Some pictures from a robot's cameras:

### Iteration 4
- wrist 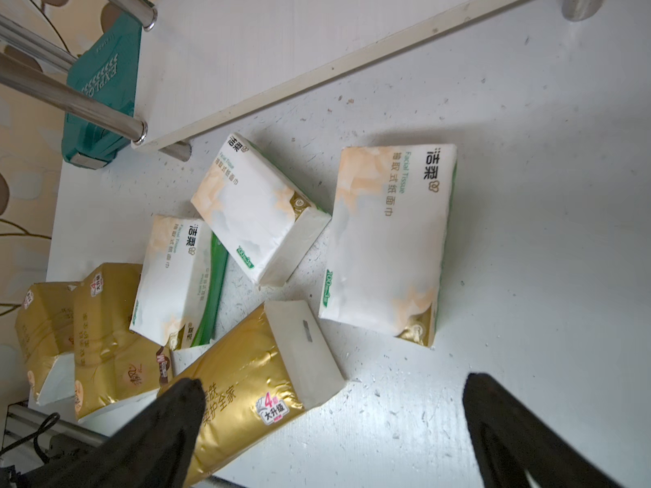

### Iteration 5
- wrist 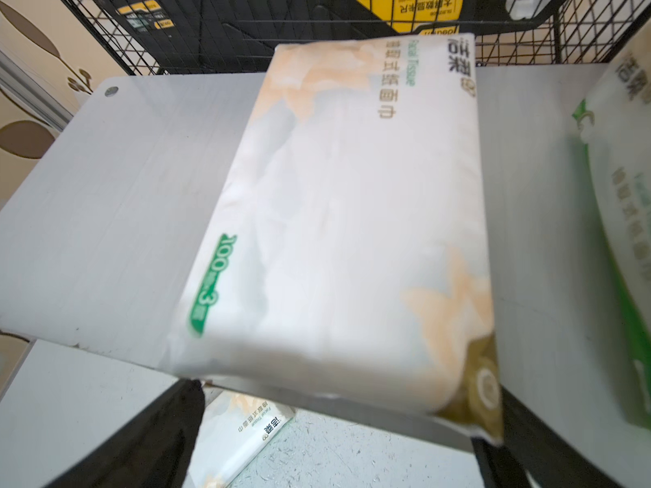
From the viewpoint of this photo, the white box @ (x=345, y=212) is 9 cm away.
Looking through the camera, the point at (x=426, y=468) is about 37 cm away.
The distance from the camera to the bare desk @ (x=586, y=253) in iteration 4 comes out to 20 cm.
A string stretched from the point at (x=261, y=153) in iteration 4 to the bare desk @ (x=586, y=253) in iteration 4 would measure 31 cm.
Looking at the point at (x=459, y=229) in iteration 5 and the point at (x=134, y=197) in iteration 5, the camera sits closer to the point at (x=459, y=229) in iteration 5.
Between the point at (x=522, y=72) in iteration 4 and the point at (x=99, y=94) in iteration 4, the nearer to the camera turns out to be the point at (x=522, y=72) in iteration 4.
